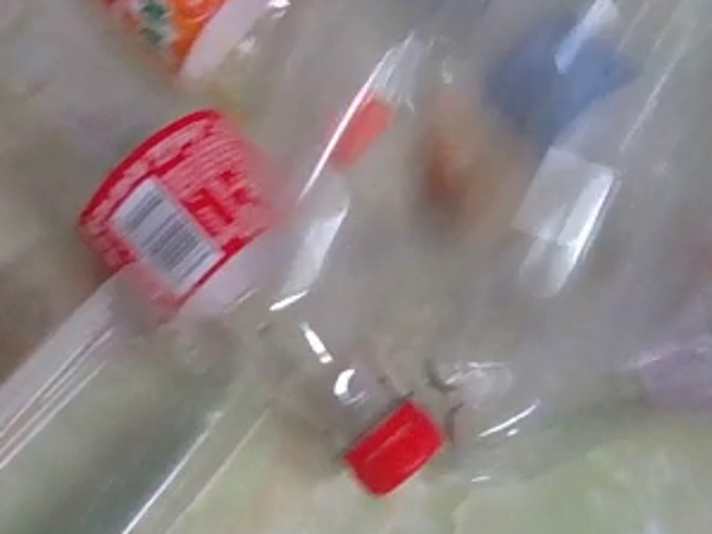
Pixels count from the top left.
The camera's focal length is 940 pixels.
Report the depth value at the surface at (155, 311).
Answer:
Somewhere near 0.289 m.
how far away is the surface at (344, 442) from the camera in this shot
Answer:
0.301 m.
For the surface at (113, 20) and the surface at (32, 354), which is farther from the camera?
Answer:
Probably the surface at (113, 20).
Estimate how far from the lens the surface at (146, 91) is.
Answer:
I'd say 0.360 m.
How far is the surface at (8, 189) from me, looking through this camera?
Answer:
The camera is 0.320 m from the surface at (8, 189).
